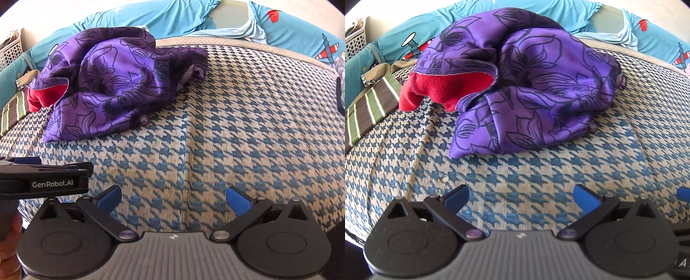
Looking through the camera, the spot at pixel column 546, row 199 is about 16 cm away.
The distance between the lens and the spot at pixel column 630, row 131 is 20 cm.
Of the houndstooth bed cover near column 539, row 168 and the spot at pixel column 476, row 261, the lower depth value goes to the spot at pixel column 476, row 261.
